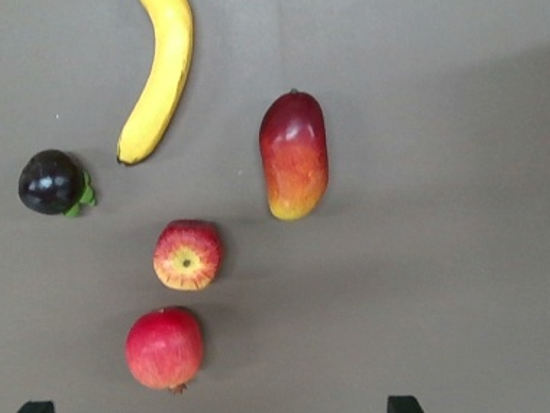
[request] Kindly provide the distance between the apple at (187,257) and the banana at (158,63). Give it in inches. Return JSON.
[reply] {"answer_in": 7}
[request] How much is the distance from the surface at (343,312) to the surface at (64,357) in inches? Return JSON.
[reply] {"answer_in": 12}
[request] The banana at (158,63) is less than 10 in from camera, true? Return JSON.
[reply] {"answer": false}
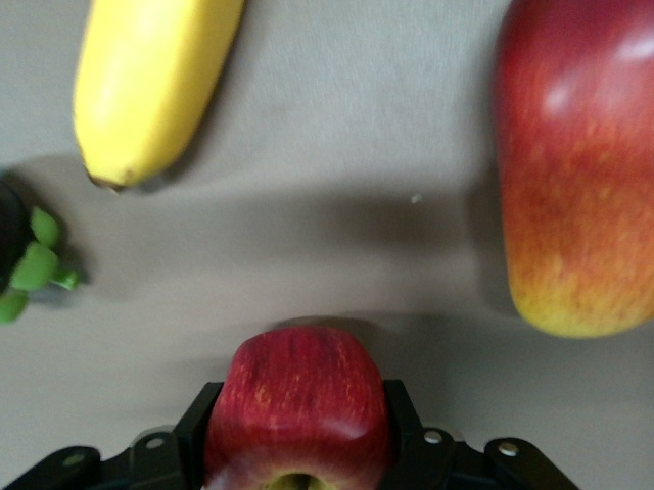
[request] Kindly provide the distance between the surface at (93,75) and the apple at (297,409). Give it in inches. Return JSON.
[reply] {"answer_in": 5}
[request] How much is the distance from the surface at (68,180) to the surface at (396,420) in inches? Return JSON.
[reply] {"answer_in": 6}
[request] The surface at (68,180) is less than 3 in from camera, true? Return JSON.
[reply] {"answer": false}
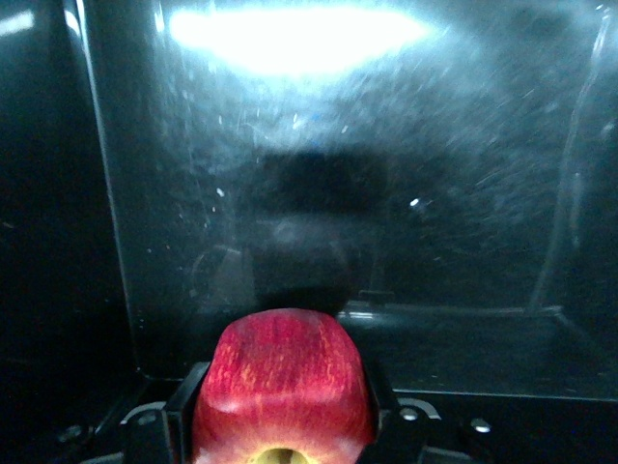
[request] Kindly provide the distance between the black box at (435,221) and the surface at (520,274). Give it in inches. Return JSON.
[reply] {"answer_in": 2}
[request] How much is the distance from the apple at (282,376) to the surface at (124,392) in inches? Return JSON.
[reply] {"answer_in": 5}
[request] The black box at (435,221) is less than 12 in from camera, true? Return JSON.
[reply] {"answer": true}
